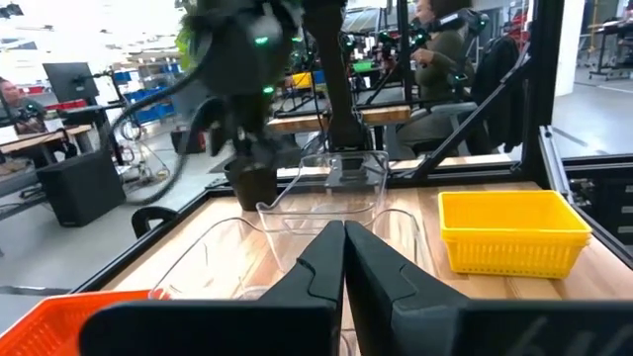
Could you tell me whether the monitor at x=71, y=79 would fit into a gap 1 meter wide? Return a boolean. true
